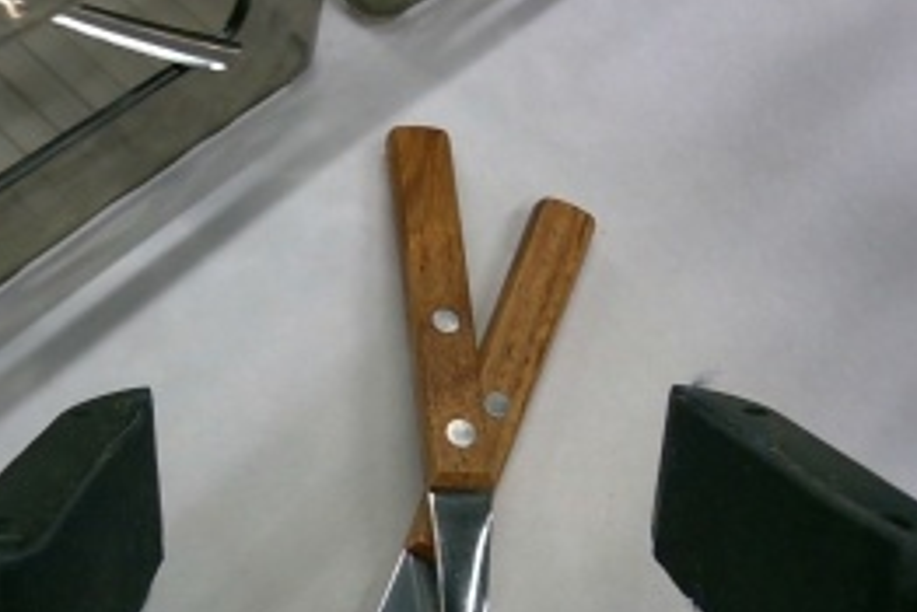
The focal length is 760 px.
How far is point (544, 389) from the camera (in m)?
0.182
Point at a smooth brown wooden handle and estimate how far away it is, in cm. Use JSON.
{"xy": [435, 271], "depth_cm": 17.1}
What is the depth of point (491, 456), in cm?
15.1
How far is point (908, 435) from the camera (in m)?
0.193
